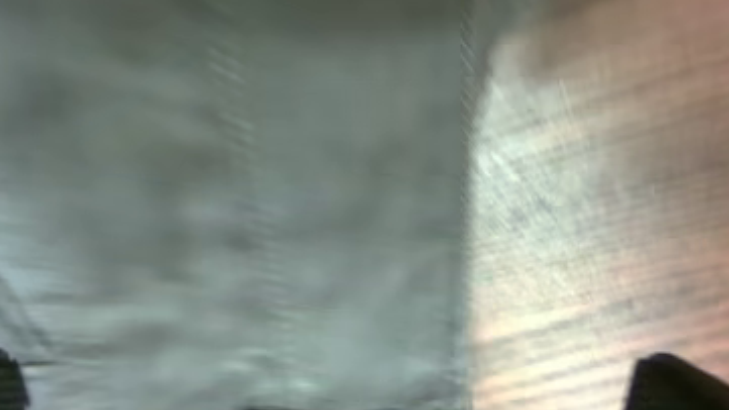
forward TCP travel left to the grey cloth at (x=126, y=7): 2.0 in
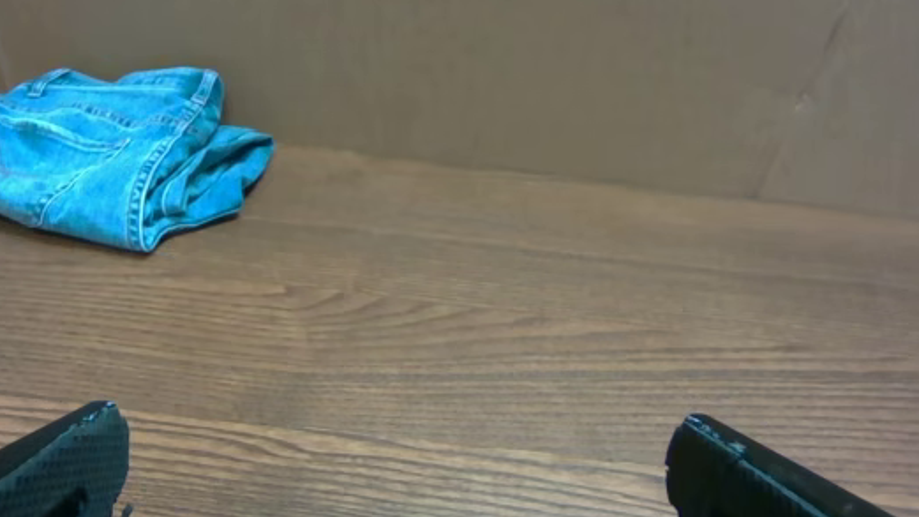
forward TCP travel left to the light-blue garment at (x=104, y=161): 13.7 in
